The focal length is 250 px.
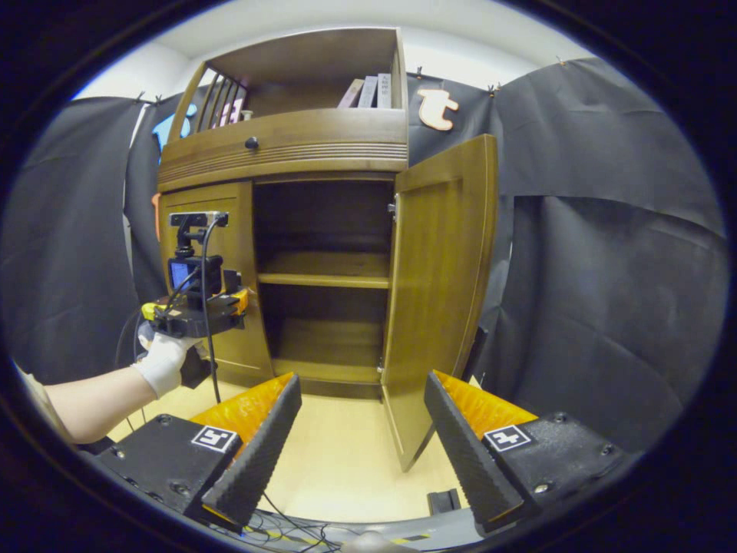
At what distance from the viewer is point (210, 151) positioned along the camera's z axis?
0.374m

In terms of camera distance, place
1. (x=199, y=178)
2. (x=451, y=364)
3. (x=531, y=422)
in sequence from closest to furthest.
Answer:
(x=531, y=422) < (x=451, y=364) < (x=199, y=178)

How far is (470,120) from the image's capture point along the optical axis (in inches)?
34.50

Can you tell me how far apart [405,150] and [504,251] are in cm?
87.1

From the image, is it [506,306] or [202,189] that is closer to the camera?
[202,189]

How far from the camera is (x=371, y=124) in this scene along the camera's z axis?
0.373 m

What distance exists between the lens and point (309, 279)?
49.3 centimetres

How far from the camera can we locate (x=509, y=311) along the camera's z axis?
978 millimetres

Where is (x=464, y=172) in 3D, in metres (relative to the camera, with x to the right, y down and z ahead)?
(0.076, -0.093, 0.167)

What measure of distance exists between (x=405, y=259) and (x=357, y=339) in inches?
18.34

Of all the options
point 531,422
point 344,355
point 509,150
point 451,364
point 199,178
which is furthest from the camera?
point 509,150

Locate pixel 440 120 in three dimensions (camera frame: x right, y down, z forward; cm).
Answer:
(33.4, -80.8, 87.0)

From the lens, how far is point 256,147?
0.378 meters

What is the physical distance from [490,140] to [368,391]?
0.695 meters

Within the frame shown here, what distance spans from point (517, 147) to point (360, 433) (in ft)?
4.268

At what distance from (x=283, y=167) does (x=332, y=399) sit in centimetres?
64.2

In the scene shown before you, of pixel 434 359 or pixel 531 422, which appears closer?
pixel 531 422

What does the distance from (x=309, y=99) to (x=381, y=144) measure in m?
0.611

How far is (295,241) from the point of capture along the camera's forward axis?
847mm

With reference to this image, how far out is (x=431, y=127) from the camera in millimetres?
881

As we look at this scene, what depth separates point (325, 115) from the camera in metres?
0.365

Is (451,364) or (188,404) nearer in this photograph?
(451,364)

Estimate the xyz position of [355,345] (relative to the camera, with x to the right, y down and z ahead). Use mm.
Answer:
(-38, 238, 719)
